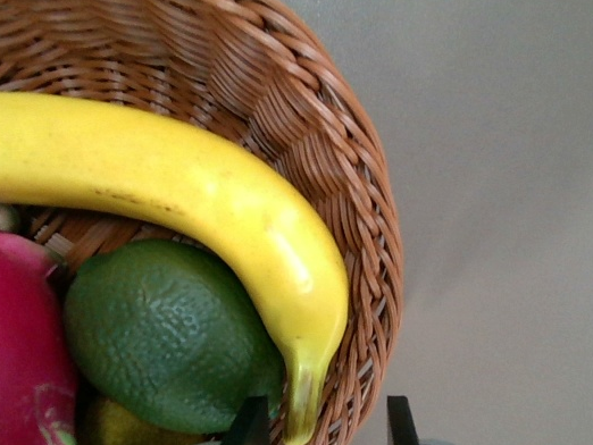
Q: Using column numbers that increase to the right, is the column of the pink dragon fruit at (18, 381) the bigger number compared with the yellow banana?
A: no
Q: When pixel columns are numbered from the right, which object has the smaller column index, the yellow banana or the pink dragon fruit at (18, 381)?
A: the yellow banana
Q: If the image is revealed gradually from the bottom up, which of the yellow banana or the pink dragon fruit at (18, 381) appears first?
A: the pink dragon fruit
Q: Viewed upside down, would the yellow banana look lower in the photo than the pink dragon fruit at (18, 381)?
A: yes
